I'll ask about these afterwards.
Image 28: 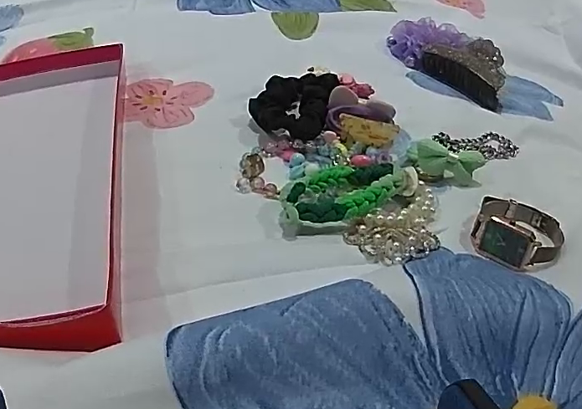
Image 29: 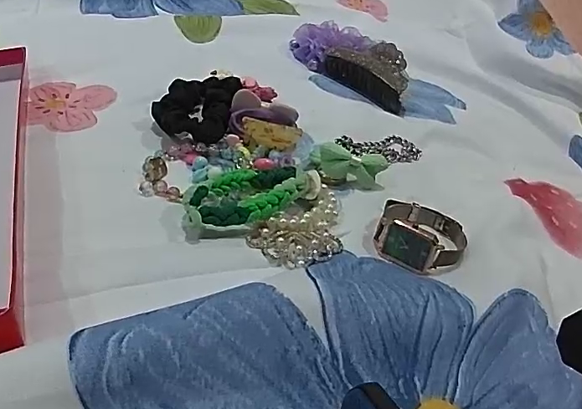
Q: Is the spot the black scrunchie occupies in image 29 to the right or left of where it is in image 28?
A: left
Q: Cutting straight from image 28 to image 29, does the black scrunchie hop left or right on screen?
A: left
